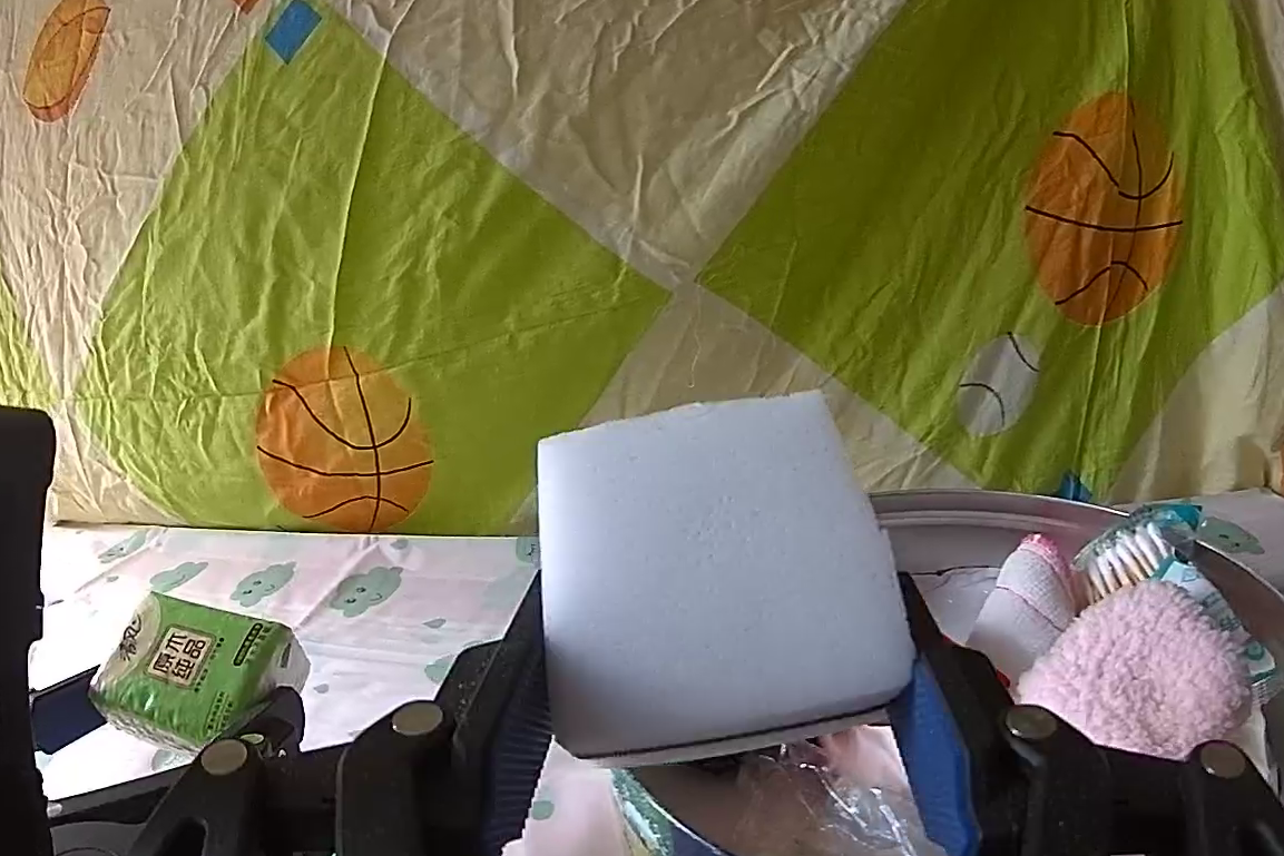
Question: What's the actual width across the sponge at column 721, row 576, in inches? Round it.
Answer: It measures about 2 in.

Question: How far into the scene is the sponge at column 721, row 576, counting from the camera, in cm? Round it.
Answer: Roughly 10 cm.

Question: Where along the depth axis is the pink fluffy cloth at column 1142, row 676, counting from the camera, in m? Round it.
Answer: Somewhere near 0.18 m.

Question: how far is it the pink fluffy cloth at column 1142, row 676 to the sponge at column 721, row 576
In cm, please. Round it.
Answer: ~17 cm

